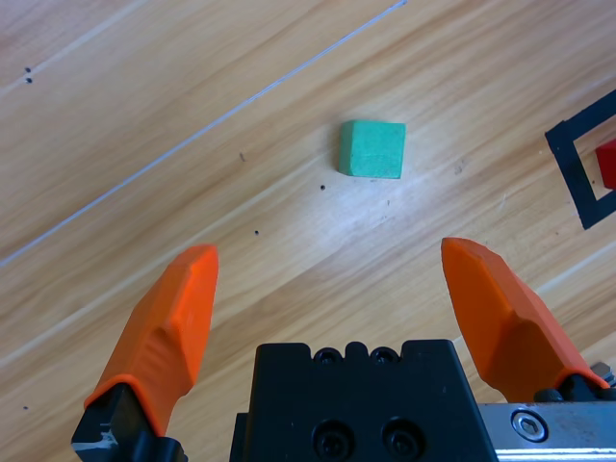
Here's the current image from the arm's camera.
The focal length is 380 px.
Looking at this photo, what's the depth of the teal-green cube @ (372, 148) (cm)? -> 27.4 cm.
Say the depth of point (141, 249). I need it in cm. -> 31.5 cm.
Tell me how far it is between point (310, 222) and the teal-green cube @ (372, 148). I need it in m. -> 0.085 m.
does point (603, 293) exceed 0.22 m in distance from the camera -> Yes.
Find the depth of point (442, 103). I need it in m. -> 0.312 m.
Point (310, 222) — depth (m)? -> 0.324 m.
